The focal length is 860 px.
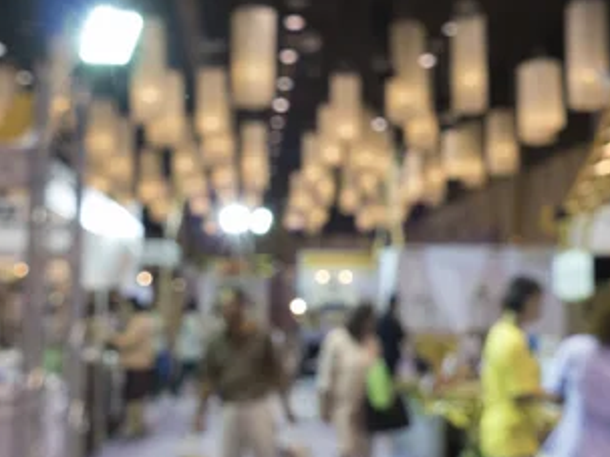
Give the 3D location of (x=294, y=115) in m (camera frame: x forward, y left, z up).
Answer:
(13.90, 0.15, 1.80)

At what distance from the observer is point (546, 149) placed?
1124 cm

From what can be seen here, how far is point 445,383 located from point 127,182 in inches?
224

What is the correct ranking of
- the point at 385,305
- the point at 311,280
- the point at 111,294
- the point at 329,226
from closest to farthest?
the point at 385,305 < the point at 111,294 < the point at 311,280 < the point at 329,226

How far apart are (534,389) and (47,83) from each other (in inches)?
135

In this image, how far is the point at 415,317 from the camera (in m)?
8.70

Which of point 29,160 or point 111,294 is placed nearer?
point 29,160

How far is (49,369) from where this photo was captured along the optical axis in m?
6.72

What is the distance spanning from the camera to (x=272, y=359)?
499 cm

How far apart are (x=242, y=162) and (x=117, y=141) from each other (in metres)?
1.82

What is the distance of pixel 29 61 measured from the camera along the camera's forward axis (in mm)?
11306

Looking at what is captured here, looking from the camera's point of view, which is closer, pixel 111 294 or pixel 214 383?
pixel 214 383

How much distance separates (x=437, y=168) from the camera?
1203cm

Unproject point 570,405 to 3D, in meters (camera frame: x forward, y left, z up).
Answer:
(3.31, -1.04, -0.69)

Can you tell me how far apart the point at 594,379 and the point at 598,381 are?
0.05 ft

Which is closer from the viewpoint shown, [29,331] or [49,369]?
[29,331]

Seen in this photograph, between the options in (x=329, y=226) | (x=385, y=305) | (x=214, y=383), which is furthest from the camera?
(x=329, y=226)

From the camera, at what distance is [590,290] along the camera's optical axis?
4881mm

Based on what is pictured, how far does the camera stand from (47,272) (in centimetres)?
528

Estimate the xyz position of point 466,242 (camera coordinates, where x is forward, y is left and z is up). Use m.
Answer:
(15.87, -2.99, -0.26)

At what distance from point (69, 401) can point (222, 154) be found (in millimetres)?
4380

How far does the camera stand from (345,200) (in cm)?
1580

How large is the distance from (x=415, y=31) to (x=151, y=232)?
19.0 m
